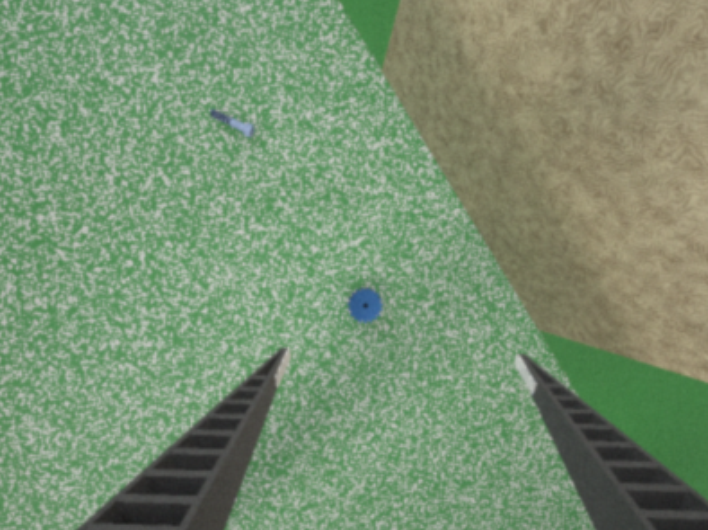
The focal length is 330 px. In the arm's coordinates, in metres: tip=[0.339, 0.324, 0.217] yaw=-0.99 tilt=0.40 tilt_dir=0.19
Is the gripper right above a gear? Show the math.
Gear: at (371, 306)
Going straight down, the gripper lands at: (361, 304)
Error right in the picture ≈ 0.010 m
Error up in the picture ≈ -0.002 m
Picture right, in the arm's axes = (cos(yaw), sin(yaw)) = (cos(-0.99), sin(-0.99)) = (0.549, -0.836)
Picture up, in the arm's axes = (-sin(yaw), cos(yaw)) = (0.836, 0.549)
Move = error right * picture right + error up * picture up = 0.010 * (0.549, -0.836) + (-0.002) * (0.836, 0.549) = (0.004, -0.009) m
New position = tip + move = (0.339, 0.324) + (0.004, -0.009) = (0.343, 0.315) m
Length of the move = sqrt(0.004^2 + (-0.009)^2) = 0.010 m
Lined up (within 0.02 m)? 0.010 < 0.02, so yes
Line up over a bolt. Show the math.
Bolt: at (232, 123)
Going straight down, the gripper lands at: (361, 304)
Error right in the picture ≈ -0.133 m
Error up in the picture ≈ 0.180 m
Picture right, in the arm's axes = (cos(yaw), sin(yaw)) = (cos(-0.99), sin(-0.99)) = (0.549, -0.836)
Picture up, in the arm's axes = (-sin(yaw), cos(yaw)) = (0.836, 0.549)
Move = error right * picture right + error up * picture up = -0.133 * (0.549, -0.836) + 0.180 * (0.836, 0.549) = (0.077, 0.210) m
New position = tip + move = (0.339, 0.324) + (0.077, 0.210) = (0.416, 0.534) m
Length of the move = sqrt(0.077^2 + 0.210^2) = 0.224 m
Lined up to begin with (within 0.02 m)? 0.224 >= 0.02, so no
